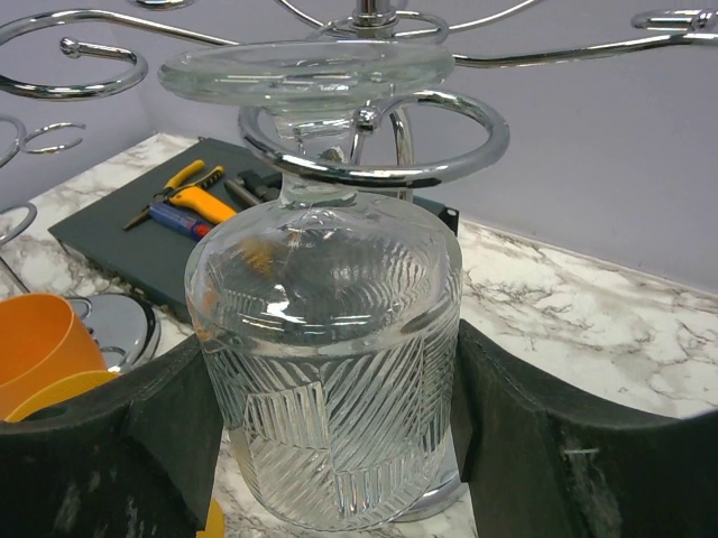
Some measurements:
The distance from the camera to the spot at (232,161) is 67.5 centimetres.
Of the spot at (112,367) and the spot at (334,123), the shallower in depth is the spot at (334,123).
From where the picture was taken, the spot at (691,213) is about 45.0 centimetres away.
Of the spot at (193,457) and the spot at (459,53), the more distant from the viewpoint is the spot at (459,53).
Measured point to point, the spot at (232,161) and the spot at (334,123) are 64.4 centimetres apart.
